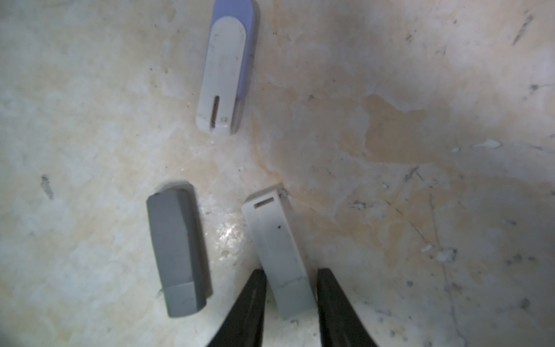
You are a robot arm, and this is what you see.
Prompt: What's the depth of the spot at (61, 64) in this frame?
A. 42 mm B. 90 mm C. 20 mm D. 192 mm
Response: B

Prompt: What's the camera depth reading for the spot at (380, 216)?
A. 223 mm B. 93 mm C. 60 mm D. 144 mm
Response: B

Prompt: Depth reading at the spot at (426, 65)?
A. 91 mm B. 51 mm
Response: A

